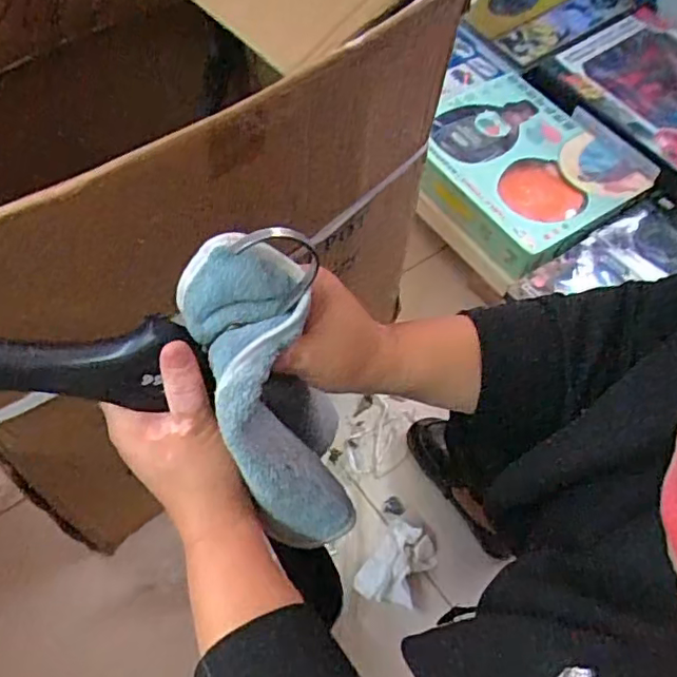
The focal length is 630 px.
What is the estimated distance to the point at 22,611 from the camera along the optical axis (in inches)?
31.70

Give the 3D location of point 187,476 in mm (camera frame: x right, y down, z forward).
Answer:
(-89, 81, 373)

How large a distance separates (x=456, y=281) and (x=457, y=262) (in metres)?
0.037

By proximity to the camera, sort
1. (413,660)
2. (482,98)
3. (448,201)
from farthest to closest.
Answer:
(482,98) → (448,201) → (413,660)

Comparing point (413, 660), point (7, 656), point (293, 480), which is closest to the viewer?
point (413, 660)

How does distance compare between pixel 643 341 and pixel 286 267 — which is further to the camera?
pixel 643 341

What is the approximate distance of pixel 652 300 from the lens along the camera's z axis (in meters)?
0.460

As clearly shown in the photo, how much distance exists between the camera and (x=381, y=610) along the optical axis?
33.98 inches

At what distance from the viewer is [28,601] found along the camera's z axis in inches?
32.12

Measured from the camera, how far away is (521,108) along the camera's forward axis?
4.301 feet

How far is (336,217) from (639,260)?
2.373 feet

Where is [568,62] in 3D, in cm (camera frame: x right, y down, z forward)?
(50.2, -60.0, 137.9)

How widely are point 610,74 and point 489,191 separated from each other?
53.1 cm

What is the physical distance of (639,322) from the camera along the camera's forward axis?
448mm

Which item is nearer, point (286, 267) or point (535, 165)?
point (286, 267)

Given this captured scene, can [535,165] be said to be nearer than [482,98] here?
Yes

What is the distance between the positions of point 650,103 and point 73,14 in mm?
1251

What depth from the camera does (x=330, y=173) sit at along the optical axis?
1.943 feet

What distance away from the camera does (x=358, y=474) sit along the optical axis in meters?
0.974

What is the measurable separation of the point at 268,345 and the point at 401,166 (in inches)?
15.56

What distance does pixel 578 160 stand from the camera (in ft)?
3.946

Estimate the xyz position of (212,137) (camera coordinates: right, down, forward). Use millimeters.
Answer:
(-85, -136, 429)

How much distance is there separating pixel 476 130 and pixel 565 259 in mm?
333
